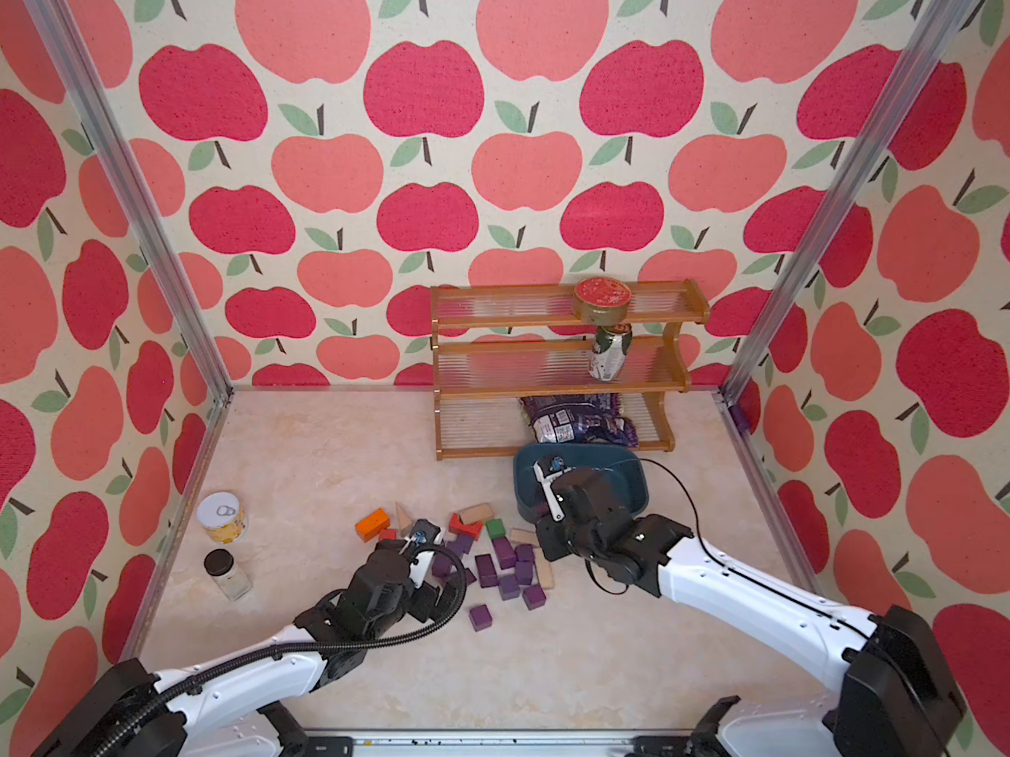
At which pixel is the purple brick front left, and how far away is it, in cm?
(481, 618), 87.1 cm
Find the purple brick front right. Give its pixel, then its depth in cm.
(534, 596), 89.2 cm
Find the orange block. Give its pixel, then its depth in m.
(368, 528), 0.986 m
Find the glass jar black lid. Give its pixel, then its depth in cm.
(219, 562), 84.7 cm
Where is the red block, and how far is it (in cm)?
(474, 529), 98.8 cm
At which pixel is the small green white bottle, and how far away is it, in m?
(611, 343), 0.954 m
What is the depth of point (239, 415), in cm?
118.4
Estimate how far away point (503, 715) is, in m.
0.802
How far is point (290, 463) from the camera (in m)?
1.107
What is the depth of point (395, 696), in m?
0.818
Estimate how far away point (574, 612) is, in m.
0.904
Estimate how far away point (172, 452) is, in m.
1.065
